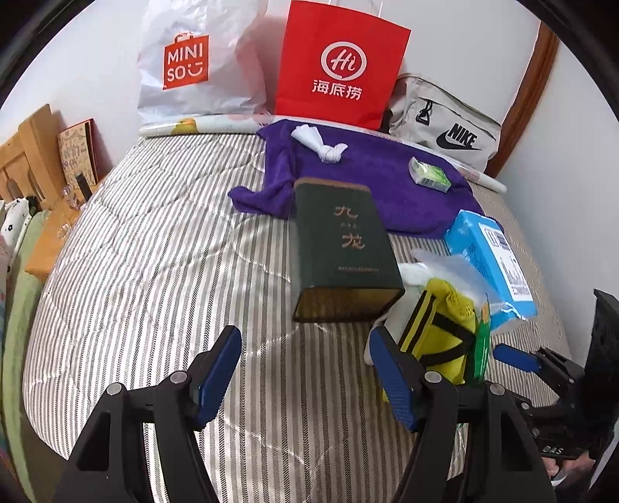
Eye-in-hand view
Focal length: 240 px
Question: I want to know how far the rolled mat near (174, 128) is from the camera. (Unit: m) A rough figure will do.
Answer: around 0.32 meters

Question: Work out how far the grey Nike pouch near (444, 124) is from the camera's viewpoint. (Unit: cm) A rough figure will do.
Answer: around 39 centimeters

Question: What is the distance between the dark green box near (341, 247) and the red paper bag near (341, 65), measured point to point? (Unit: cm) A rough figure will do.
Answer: around 39 centimeters

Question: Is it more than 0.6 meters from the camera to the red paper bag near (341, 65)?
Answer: no

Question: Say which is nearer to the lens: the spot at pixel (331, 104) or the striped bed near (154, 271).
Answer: the striped bed near (154, 271)

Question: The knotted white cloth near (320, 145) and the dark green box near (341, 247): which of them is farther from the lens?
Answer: the knotted white cloth

